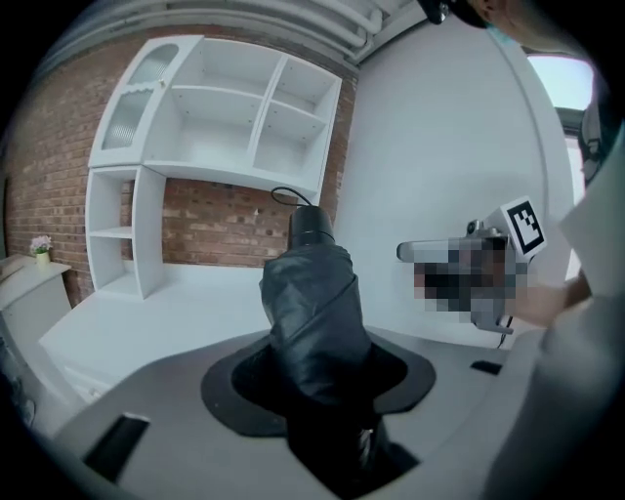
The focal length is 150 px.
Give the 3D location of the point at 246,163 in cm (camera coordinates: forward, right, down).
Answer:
(45.2, -24.0, -31.2)

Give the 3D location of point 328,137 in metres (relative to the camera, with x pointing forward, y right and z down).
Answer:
(0.551, 0.063, -0.503)

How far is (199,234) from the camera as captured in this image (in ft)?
2.25

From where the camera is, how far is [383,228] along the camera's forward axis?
69.1 cm

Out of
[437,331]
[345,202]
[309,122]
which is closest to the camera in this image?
[437,331]

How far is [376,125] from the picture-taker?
0.70 m

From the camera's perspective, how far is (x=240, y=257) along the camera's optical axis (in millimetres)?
820

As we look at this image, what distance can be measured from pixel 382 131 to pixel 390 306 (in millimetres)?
959

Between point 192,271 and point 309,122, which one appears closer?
point 309,122

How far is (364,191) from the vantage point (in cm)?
80.3

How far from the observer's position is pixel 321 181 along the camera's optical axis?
59.8 centimetres

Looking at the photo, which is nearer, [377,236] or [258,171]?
[258,171]

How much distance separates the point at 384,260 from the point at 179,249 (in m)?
1.09

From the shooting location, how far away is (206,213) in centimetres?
67.7

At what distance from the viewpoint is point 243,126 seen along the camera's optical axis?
0.57 metres

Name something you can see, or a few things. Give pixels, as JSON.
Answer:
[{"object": "umbrella", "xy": [313, 313]}]

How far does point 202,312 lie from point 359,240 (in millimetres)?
833

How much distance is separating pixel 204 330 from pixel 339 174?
113.5cm
